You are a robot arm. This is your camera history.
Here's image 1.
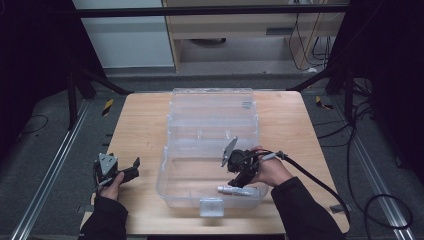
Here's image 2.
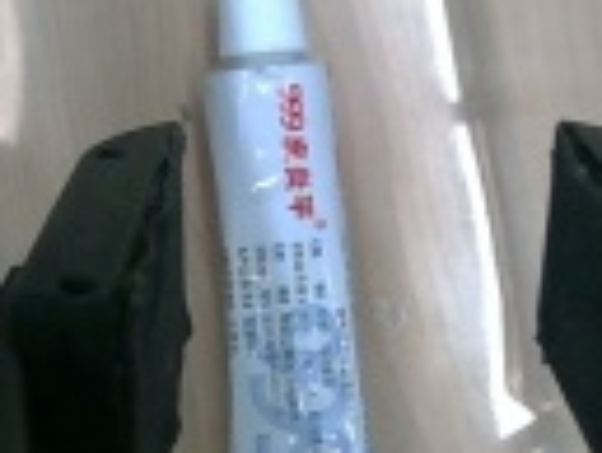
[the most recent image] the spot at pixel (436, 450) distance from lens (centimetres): 19
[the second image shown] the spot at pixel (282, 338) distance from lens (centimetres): 16
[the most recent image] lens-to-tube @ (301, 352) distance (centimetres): 16
